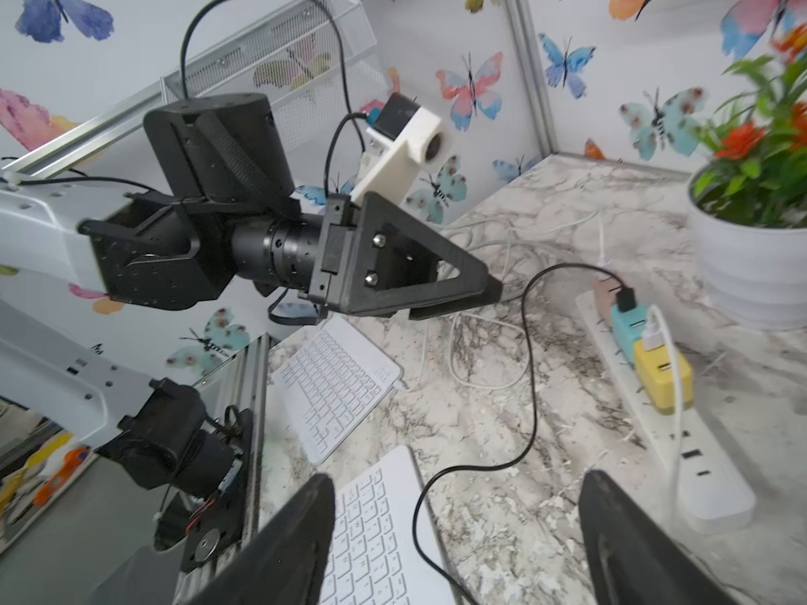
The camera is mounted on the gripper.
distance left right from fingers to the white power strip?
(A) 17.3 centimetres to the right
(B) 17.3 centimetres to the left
A
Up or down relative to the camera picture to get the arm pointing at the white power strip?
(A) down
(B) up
A
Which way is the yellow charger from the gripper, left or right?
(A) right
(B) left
A
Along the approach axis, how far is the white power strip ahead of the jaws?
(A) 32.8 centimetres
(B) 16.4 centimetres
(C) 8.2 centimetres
C
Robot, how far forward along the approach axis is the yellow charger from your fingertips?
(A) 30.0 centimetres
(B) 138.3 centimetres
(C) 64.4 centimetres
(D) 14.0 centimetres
D
